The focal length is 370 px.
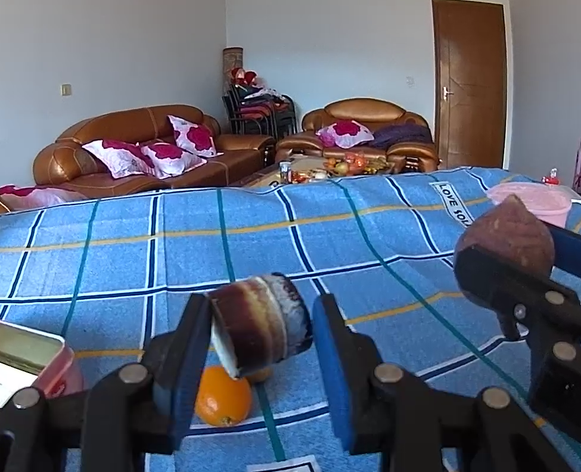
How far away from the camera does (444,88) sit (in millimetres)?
3669

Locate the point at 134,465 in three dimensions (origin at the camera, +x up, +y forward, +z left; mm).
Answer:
(-43, 53, 28)

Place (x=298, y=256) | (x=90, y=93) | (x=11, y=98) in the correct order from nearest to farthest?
(x=298, y=256) → (x=11, y=98) → (x=90, y=93)

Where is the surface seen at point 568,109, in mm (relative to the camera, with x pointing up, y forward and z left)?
(1061, 2429, -2535)

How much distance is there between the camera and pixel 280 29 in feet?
12.897

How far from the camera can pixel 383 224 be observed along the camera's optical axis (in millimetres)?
420

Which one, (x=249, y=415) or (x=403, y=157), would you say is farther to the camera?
(x=403, y=157)

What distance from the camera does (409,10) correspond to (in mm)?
3443

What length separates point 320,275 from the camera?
35.5 centimetres

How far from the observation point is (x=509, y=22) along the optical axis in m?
3.118

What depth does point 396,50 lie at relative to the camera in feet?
12.019

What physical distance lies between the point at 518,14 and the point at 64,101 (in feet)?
14.984

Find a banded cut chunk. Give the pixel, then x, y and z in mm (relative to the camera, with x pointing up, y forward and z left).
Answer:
[260,326], at (-29, 115, 10)

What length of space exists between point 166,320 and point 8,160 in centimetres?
242.8

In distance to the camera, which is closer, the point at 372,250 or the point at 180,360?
the point at 180,360

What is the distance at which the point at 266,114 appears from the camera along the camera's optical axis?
375.3 cm

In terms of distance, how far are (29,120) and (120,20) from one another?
1294mm

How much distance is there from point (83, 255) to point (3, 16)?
8.281ft
